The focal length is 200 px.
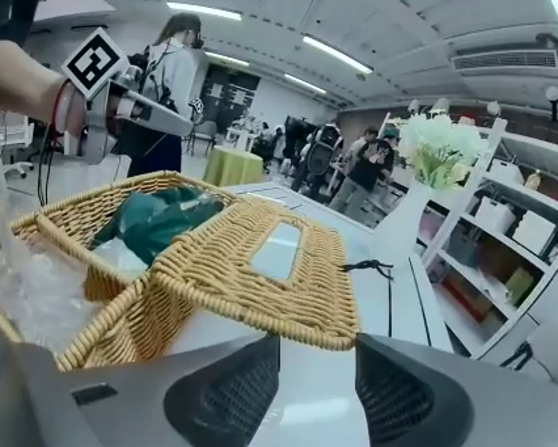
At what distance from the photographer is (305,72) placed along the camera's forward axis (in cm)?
464.4

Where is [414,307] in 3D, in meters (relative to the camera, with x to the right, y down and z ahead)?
(0.248, 0.156, 0.293)

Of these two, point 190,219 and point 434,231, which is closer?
point 190,219

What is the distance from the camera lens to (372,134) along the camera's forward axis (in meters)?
2.63

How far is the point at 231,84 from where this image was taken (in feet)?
17.41

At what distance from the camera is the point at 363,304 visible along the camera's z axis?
0.27m

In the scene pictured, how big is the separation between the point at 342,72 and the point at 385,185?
3.27 m

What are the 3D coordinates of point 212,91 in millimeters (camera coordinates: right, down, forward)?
(-2087, -3941, 5417)

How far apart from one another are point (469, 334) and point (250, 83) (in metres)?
7.02

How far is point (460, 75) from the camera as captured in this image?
1490 mm

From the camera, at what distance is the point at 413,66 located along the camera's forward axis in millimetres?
2302

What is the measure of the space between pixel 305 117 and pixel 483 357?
6.18m

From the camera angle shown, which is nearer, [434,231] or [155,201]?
[155,201]

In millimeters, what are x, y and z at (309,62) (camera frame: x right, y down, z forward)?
(571, -3824, 3982)

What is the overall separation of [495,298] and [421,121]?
1602mm

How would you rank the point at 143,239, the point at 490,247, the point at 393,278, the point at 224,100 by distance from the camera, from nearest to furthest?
1. the point at 143,239
2. the point at 393,278
3. the point at 490,247
4. the point at 224,100

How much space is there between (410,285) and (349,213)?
2.37 m

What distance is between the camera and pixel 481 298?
1266mm

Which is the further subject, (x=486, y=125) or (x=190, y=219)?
(x=486, y=125)

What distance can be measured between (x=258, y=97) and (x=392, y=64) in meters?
3.76

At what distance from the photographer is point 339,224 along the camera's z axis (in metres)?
0.56

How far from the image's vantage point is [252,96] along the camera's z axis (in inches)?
210.30

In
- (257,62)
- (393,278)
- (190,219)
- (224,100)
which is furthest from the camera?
(224,100)
